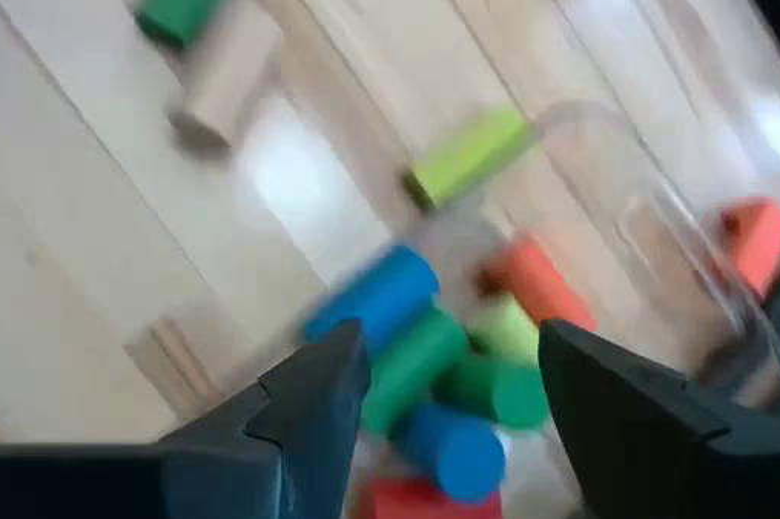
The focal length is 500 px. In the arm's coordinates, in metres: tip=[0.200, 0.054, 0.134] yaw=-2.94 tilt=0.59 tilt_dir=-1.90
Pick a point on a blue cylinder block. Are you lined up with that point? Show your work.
Blue cylinder block: at (378, 295)
Spot straight below the gripper: (341, 330)
Gap right in the picture: about 0.011 m
Gap up in the picture: about 0.015 m
Picture right, in the arm's axes = (cos(yaw), sin(yaw)) = (cos(-2.94), sin(-2.94)) = (-0.980, -0.200)
Picture up, in the arm's axes = (-sin(yaw), cos(yaw)) = (0.200, -0.980)
Move = gap right * picture right + gap up * picture up = 0.011 * (-0.980, -0.200) + 0.015 * (0.200, -0.980) = (-0.008, -0.017) m
Target = tip + move = (0.200, 0.054) + (-0.008, -0.017) = (0.192, 0.037) m
Distance to move = sqrt((-0.008)^2 + (-0.017)^2) = 0.019 m
Lined up (within 0.02 m)? 0.019 < 0.02, so yes
